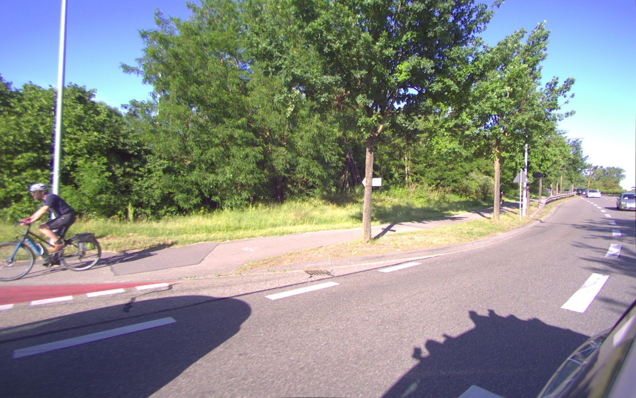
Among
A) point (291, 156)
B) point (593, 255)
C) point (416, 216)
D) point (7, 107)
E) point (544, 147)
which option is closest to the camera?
point (593, 255)

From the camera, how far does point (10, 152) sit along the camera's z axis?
40.3ft

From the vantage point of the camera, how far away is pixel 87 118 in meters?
13.7

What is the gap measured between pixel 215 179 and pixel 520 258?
1287cm

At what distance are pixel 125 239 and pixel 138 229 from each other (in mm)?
841

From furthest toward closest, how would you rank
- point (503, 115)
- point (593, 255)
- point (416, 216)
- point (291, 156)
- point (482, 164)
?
1. point (482, 164)
2. point (291, 156)
3. point (416, 216)
4. point (503, 115)
5. point (593, 255)

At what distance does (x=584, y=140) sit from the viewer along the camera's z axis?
1979 inches

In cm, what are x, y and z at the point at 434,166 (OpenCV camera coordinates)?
(1187, -271, 3233)

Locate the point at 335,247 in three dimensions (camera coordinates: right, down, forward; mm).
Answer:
(600, 1372, 8935)

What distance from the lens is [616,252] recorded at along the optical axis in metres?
8.97

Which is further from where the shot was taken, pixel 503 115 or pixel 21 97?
pixel 503 115

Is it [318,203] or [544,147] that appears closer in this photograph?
[318,203]

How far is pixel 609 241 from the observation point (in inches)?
424

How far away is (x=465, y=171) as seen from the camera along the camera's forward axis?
36.1m

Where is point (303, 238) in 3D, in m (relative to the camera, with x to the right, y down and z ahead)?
(-0.33, 1.35, 10.71)

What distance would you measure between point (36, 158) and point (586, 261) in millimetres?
16940

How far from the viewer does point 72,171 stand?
12202 mm

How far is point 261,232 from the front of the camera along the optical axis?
11295mm

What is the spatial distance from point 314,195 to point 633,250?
57.5 ft

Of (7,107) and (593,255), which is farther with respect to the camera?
(7,107)

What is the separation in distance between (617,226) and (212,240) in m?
18.3

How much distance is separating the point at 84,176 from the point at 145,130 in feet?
15.4

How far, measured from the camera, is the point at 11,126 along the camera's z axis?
36.8 ft
